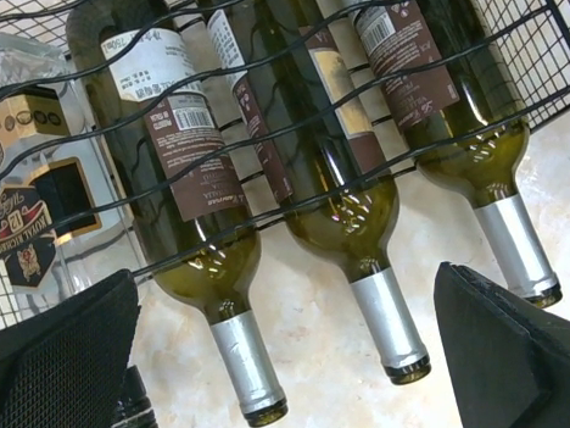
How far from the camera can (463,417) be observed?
0.127 m

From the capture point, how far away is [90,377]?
112mm

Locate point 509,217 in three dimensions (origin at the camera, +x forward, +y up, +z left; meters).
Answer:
(0.313, -0.002, -0.135)

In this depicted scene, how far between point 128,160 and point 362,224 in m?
0.148

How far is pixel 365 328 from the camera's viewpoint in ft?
1.246

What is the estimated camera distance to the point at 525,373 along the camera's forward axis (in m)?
0.094

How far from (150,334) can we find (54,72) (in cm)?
19.9

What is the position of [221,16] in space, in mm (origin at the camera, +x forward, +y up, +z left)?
(325, 122, 40)

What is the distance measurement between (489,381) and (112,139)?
27.8cm

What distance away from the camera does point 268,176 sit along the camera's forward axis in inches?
13.00

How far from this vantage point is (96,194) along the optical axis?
13.81 inches

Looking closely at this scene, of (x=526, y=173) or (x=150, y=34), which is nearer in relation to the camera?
(x=150, y=34)

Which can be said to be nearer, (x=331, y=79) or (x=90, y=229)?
(x=331, y=79)

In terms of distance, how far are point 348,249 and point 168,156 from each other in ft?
0.399

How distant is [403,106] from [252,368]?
0.185 m

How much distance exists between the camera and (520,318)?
0.337 feet

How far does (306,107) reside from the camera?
312mm

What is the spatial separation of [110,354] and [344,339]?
27.7 centimetres

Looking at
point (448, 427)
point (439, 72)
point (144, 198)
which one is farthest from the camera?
point (448, 427)

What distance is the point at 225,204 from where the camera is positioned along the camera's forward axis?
32.3 centimetres

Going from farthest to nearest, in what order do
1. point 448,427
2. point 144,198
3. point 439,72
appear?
point 448,427
point 144,198
point 439,72

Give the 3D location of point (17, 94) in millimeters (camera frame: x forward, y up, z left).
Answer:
(334, 76, 170)
